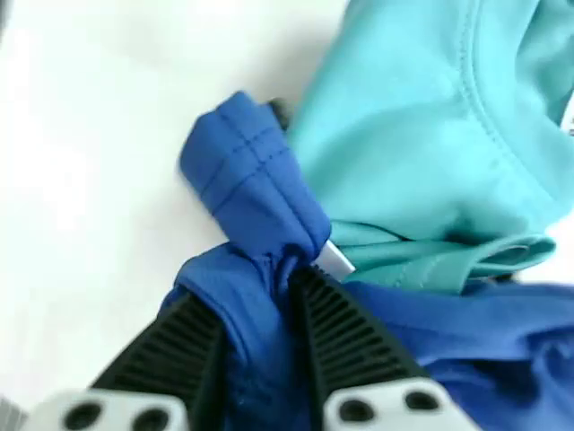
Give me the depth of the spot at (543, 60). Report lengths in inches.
8.1 inches
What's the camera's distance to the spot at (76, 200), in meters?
0.297 meters
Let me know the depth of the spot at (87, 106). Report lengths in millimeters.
292 millimeters
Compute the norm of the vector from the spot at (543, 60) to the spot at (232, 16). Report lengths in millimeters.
183 millimeters
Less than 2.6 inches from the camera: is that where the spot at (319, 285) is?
no
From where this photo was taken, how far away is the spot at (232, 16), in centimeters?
26.4 centimeters
